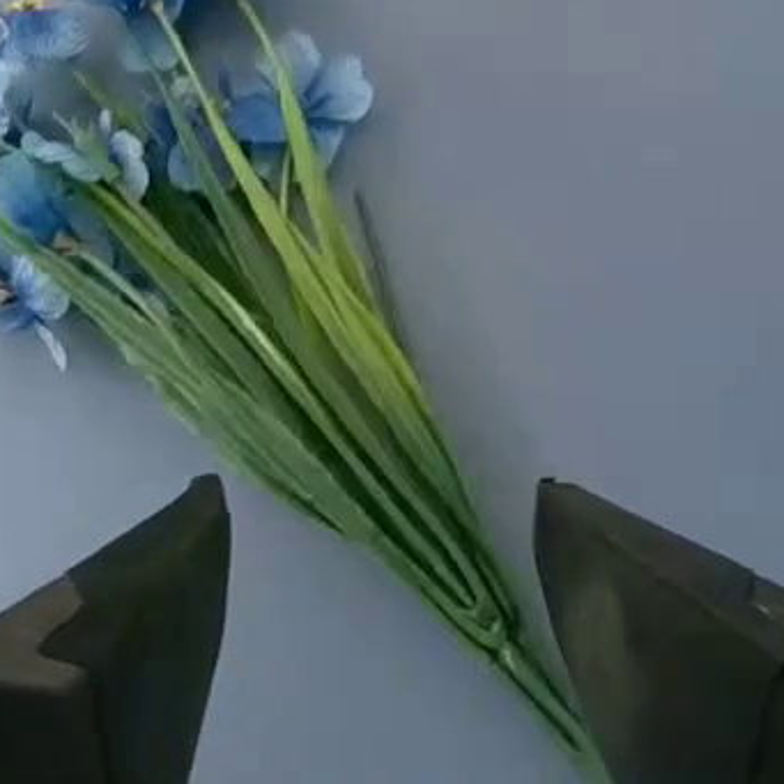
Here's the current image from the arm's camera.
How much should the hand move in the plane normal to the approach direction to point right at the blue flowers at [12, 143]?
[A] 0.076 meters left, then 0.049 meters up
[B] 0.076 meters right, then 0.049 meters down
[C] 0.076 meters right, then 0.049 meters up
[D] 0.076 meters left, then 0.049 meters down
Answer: A
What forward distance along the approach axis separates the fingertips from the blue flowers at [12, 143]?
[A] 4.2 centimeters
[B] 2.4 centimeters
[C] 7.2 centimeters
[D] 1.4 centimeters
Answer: C
